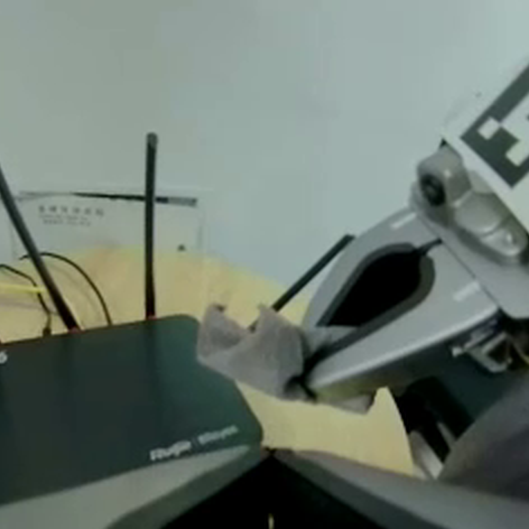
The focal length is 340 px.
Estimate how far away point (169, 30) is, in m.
0.372
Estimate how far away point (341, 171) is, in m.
0.548
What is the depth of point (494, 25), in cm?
44.1
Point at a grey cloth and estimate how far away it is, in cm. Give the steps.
Location: (267, 355)
Edge pixels: (256, 388), (277, 315)
Size in pixels = √((277 − 256)² + (388 − 315)²) = 76 px
Actual size ≈ 3.6 cm
Distance from the camera = focal length × actual size ÷ size in pixels = 340 × 3.6 ÷ 76 = 16.1 cm
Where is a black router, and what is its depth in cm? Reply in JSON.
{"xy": [77, 406], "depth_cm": 23.5}
